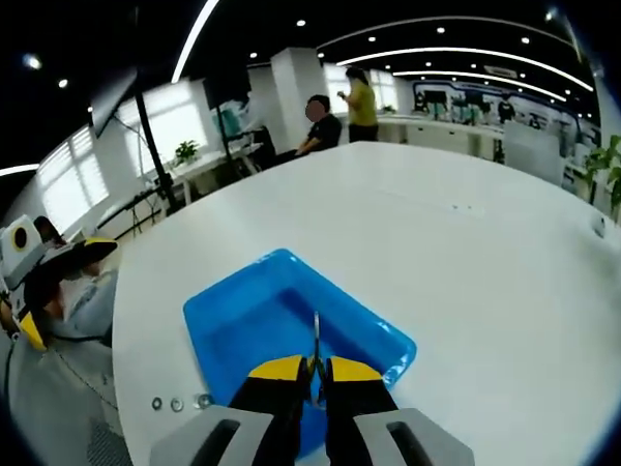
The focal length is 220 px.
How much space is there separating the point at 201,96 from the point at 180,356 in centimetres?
435.7

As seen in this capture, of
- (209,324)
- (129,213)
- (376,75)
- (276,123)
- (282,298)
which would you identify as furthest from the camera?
(376,75)

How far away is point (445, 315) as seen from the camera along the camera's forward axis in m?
0.17

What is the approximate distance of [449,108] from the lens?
12.098 feet

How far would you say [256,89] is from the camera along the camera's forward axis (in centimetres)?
360.4

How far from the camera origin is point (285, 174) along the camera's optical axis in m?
0.71

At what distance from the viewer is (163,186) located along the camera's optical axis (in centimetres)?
73.7

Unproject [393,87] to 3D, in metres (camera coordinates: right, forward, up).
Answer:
(2.410, 5.064, 4.375)

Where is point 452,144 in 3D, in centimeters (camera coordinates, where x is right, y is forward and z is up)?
(156.7, 190.9, 102.6)

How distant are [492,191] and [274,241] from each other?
1.707 ft

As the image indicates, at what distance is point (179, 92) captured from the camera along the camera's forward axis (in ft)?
9.16

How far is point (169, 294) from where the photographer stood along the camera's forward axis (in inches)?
10.79

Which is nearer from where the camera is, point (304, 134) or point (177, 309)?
point (177, 309)

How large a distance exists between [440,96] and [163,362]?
19.159 ft

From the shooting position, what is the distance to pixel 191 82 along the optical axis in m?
2.85

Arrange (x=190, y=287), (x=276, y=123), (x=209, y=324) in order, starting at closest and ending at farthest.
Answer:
1. (x=209, y=324)
2. (x=190, y=287)
3. (x=276, y=123)

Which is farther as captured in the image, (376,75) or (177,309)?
(376,75)

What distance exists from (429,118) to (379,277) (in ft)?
18.54

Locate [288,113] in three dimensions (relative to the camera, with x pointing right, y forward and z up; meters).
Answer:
(-0.429, 3.733, 2.311)

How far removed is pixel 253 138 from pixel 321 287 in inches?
97.04

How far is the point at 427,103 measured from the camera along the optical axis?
404.0 cm

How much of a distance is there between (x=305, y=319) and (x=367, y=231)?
0.18 metres
